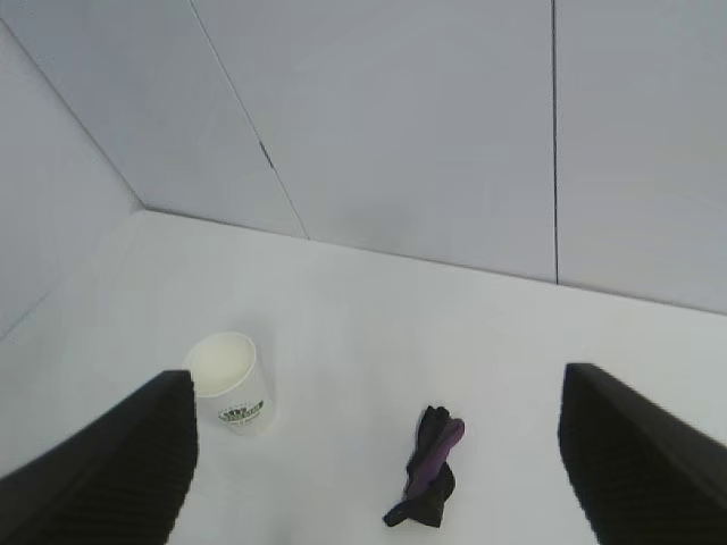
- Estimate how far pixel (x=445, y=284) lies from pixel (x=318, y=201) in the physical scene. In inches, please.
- Around 9 inches
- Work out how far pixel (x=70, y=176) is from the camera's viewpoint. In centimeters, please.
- Around 100 centimeters
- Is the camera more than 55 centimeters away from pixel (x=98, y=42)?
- Yes
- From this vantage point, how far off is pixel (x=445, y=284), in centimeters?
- Around 82 centimeters
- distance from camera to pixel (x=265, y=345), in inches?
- Around 31 inches
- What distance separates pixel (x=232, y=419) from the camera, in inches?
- Around 25 inches
